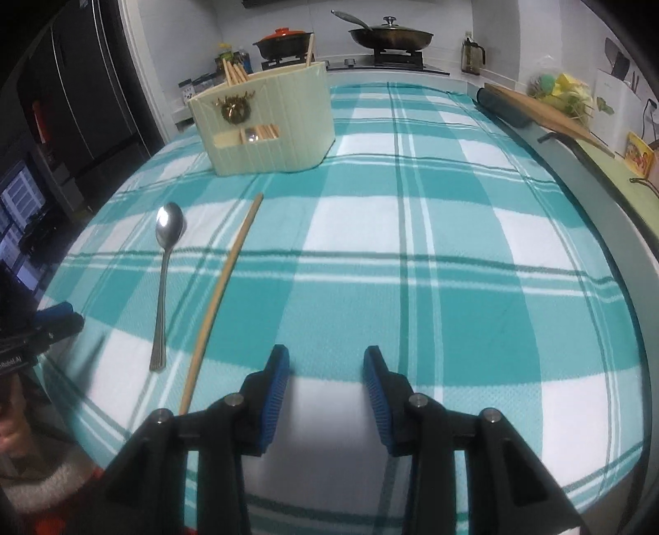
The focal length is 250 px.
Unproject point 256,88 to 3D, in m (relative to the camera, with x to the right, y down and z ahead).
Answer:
(-0.071, -0.202, 0.196)

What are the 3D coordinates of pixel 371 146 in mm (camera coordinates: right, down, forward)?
(64, -189, 305)

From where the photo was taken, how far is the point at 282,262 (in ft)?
0.644

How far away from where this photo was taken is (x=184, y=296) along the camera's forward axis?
189 mm

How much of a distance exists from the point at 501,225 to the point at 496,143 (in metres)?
0.243

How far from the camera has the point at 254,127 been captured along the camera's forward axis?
239mm

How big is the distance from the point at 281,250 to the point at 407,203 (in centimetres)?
12.5

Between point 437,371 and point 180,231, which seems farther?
point 180,231

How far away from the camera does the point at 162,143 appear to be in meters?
0.713

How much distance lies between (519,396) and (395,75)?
2.592 feet

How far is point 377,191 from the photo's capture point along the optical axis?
0.779 ft

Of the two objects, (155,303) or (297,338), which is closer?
(297,338)

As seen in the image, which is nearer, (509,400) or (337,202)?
(509,400)

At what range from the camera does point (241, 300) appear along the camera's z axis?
0.179m

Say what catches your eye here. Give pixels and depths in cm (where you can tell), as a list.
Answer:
- long wooden board [543, 110]
- holder [263, 123]: 23.3 cm
- chopstick [217, 296]: 18.4 cm

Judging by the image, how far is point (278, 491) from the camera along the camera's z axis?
9.9 cm

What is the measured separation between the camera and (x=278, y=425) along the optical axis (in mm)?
123

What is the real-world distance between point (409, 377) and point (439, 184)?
0.675ft
